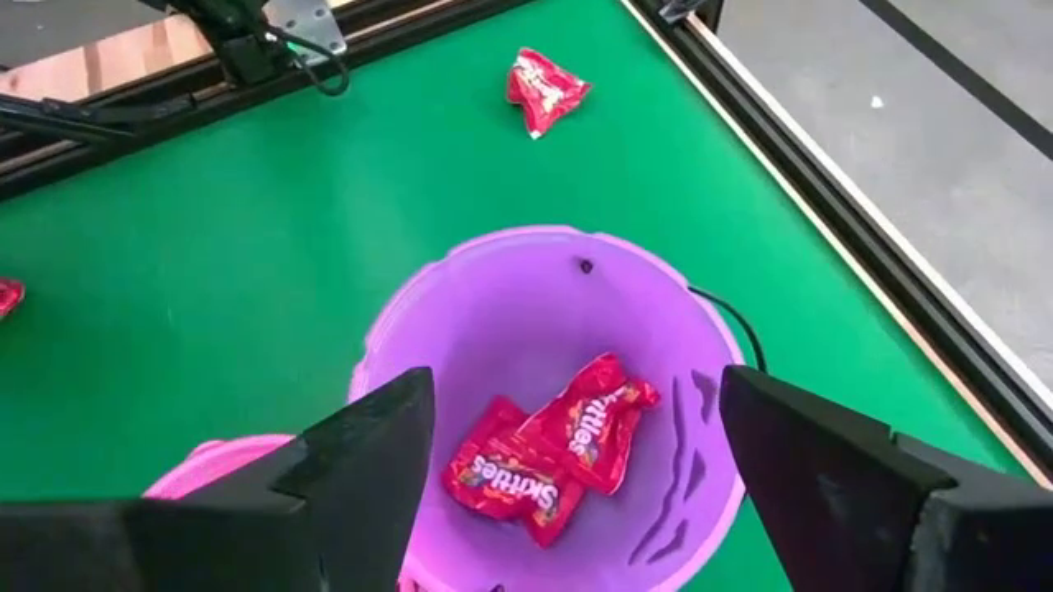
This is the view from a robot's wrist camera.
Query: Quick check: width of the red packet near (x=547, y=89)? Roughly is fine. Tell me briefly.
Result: Maybe 6 cm.
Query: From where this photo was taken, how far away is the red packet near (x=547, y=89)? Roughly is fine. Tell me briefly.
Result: Roughly 47 cm.
